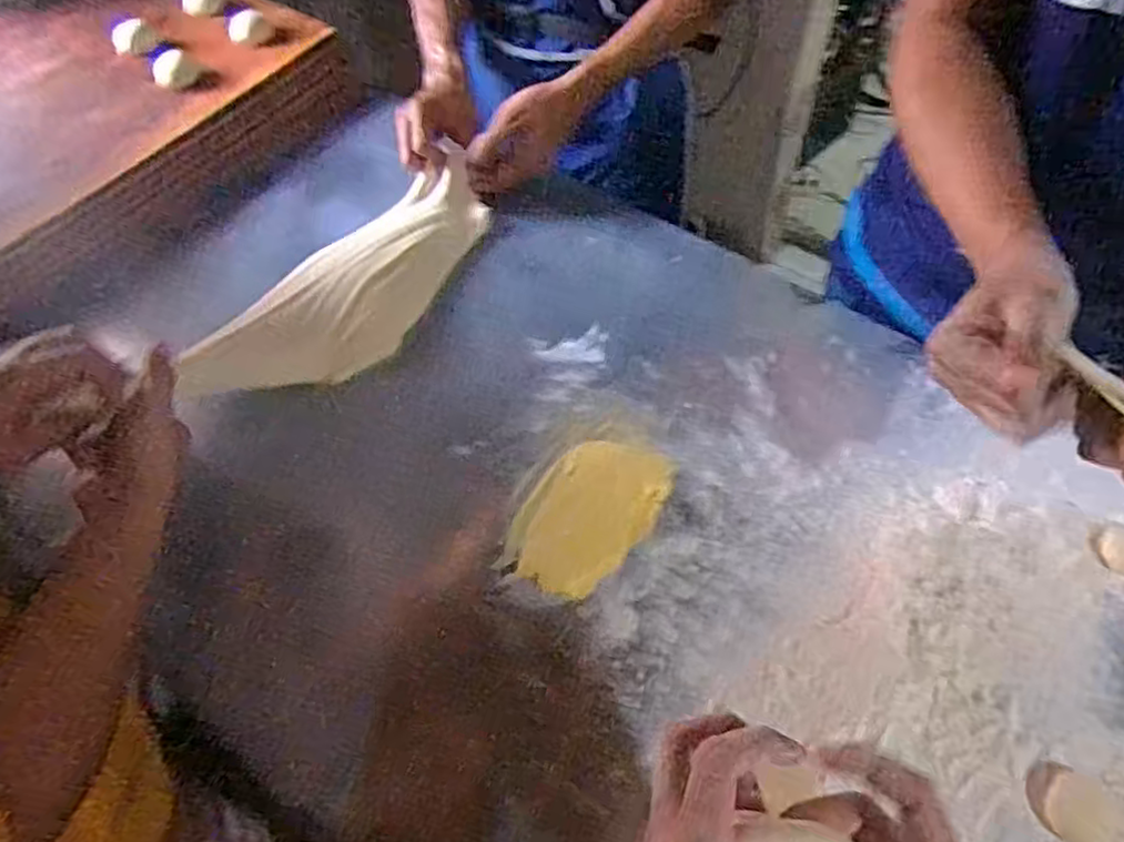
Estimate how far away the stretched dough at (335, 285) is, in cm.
72.9
